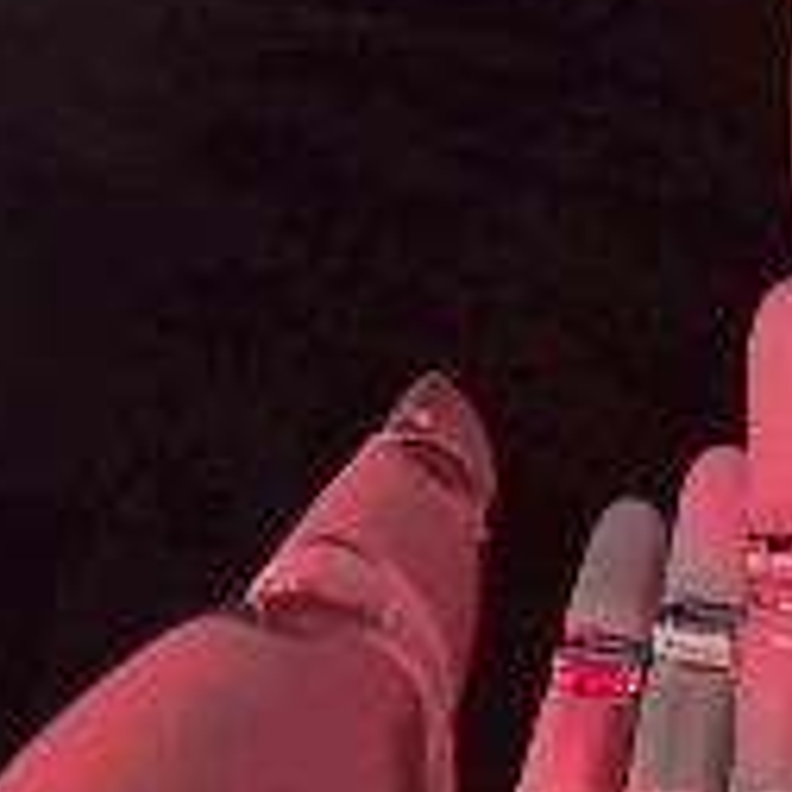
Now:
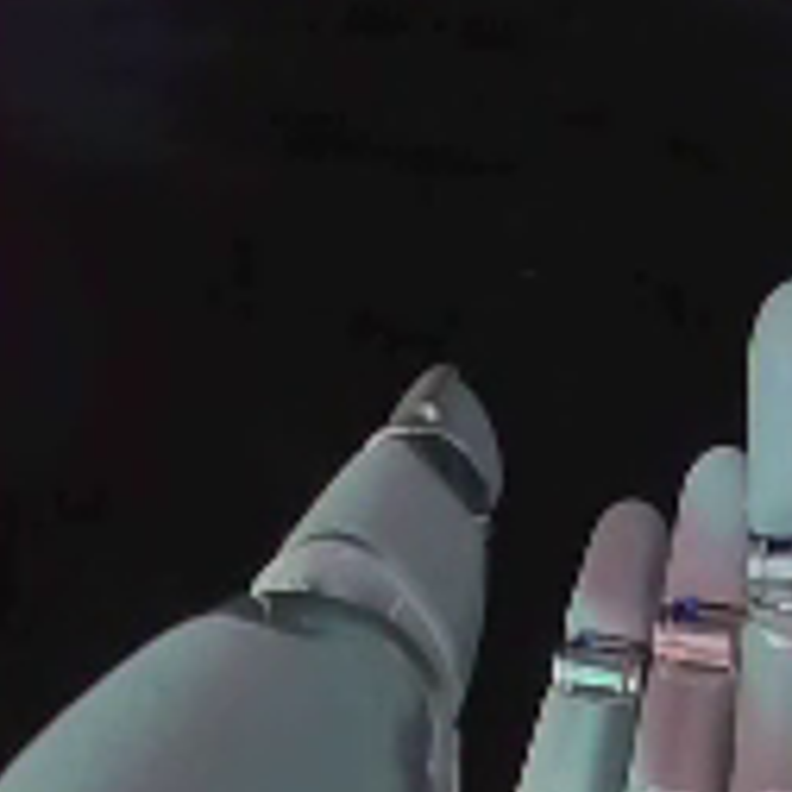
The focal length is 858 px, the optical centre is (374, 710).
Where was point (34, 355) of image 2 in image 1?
[20, 380]
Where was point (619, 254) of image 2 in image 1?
[603, 317]
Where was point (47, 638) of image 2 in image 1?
[21, 666]
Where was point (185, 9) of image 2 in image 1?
[184, 40]
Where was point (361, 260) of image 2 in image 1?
[347, 308]
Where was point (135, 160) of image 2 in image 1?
[127, 190]
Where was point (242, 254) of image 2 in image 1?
[229, 293]
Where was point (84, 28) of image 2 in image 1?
[84, 52]
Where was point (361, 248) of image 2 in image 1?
[347, 295]
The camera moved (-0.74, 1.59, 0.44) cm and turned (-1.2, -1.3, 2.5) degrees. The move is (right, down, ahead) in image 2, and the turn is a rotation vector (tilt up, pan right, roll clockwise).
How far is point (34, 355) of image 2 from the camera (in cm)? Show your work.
In image 1: (20, 380)
Lens distortion: too large to triangulate
Estimated depth ~ 70.4 cm
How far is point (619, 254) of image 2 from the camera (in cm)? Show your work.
In image 1: (603, 317)
Lens distortion: too large to triangulate
Estimated depth ~ 59.0 cm
